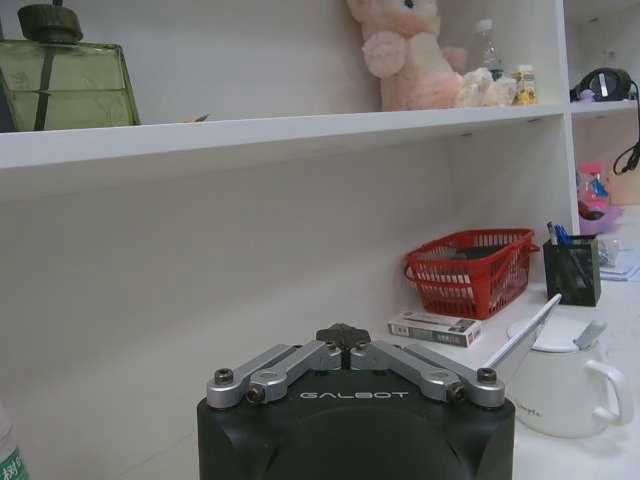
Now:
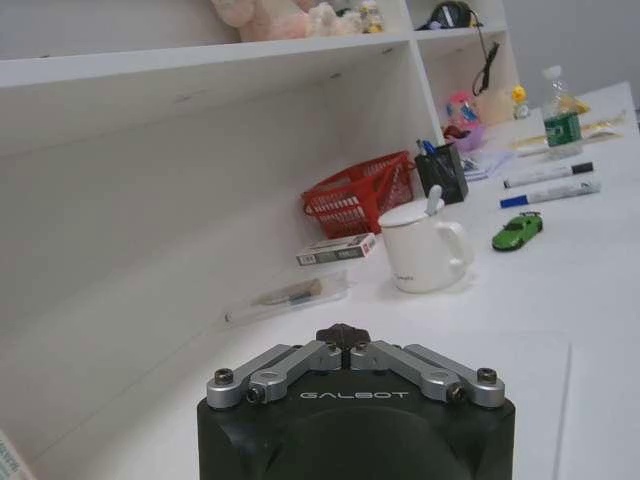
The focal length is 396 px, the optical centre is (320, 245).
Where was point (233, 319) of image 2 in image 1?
hidden
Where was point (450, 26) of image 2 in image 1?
[604, 96]
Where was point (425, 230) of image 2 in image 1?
[571, 364]
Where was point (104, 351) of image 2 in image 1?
[180, 391]
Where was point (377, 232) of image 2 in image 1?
[484, 319]
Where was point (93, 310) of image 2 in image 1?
[180, 347]
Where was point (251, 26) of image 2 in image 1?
[396, 79]
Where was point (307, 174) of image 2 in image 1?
[415, 233]
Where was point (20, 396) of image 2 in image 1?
[95, 423]
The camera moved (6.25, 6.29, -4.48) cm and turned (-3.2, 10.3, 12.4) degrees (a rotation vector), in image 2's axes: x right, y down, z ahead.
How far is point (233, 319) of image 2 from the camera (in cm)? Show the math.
Same point in image 1: hidden, so can't triangulate
Depth: about 62.0 cm
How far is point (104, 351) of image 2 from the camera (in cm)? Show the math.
Same point in image 1: (180, 391)
Lens distortion: small
With the camera's turn undone = (180, 391) rotated by (3.2, -10.3, -12.4) degrees = (134, 412)
Disparity in y = 412 - 351 = 61 px
Pixels from centre = 412 - 245 = 167 px
Depth = (focal length * move down - pixels from centre * move ahead) / disparity = (396 * 6.29 - 167 * (-4.48)) / 61 = (2490.84 - (-748.16)) / 61 = 3239 / 61 = 53.1 cm
